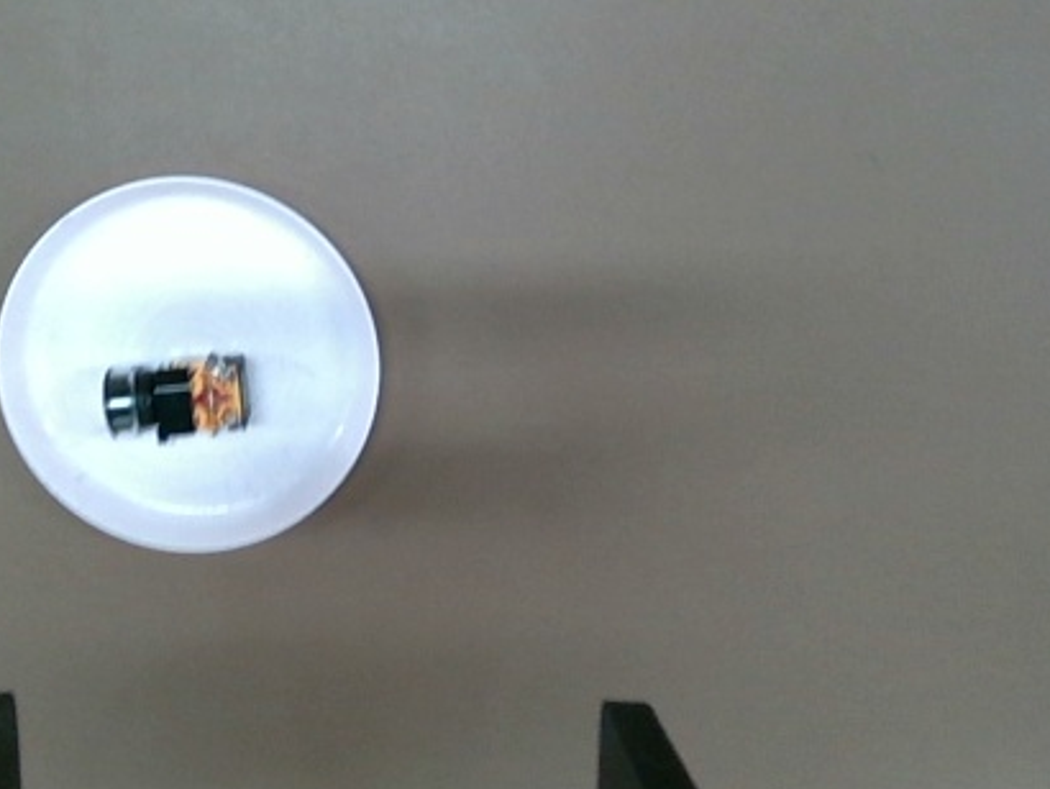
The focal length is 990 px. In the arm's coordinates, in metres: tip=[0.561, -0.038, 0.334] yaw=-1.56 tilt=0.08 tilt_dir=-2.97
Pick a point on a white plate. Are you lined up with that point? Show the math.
White plate: at (167, 270)
Spot straight below the gripper: (345, 359)
Error right in the picture ≈ -0.086 m
Error up in the picture ≈ 0.045 m
Picture right, in the arm's axes = (cos(yaw), sin(yaw)) = (cos(-1.56), sin(-1.56)) = (0.011, -1.000)
Picture up, in the arm's axes = (-sin(yaw), cos(yaw)) = (1.000, 0.011)
Move = error right × picture right + error up × picture up = -0.086 × (0.011, -1.000) + 0.045 × (1.000, 0.011) = (0.044, 0.086) m
New position = tip + move = (0.561, -0.038) + (0.044, 0.086) = (0.605, 0.048) m
Distance to move = √(0.044² + 0.086²) = 0.097 m
Lined up (within 0.02 m)? 0.097 ≥ 0.02, so no
